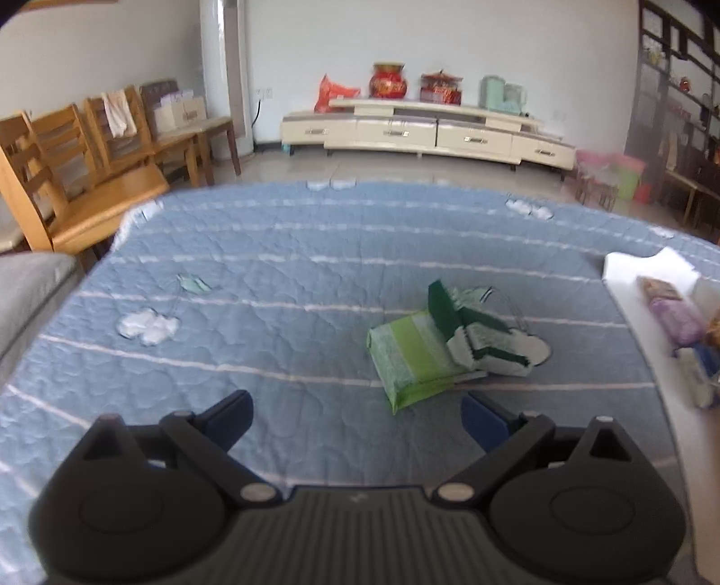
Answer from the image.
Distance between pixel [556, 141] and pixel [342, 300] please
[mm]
2521 mm
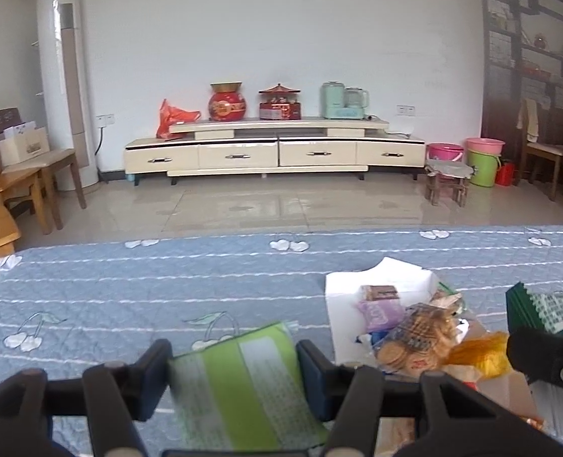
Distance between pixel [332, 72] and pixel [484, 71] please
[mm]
1267 mm
